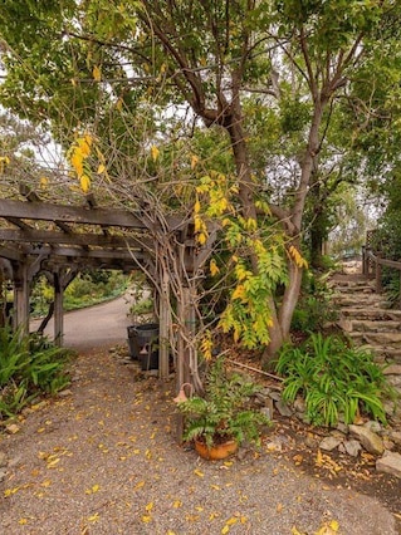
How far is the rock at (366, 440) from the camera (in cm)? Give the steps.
Endpoints: (351, 424), (382, 455)
Real span: about 40.0 cm
Span in the image = sqrt((382 - 351)^2 + (455 - 424)^2) = 44 px
Focal length: about 320 px
Distance from the camera = focal length * real span / span in the image = 320 * 40.0 / 44 = 290.9 cm
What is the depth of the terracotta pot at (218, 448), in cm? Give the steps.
Endpoints: (194, 449), (238, 450)
Real span: about 36.7 cm
Span in the image = sqrt((238 - 194)^2 + (450 - 449)^2) = 44 px
Distance from the camera = focal length * real span / span in the image = 320 * 36.7 / 44 = 266.9 cm
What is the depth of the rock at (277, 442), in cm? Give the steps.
Endpoints: (265, 443), (290, 443)
Real span: about 23.2 cm
Span in the image = 290 - 265 = 25 px
Distance from the camera = focal length * real span / span in the image = 320 * 23.2 / 25 = 297.0 cm
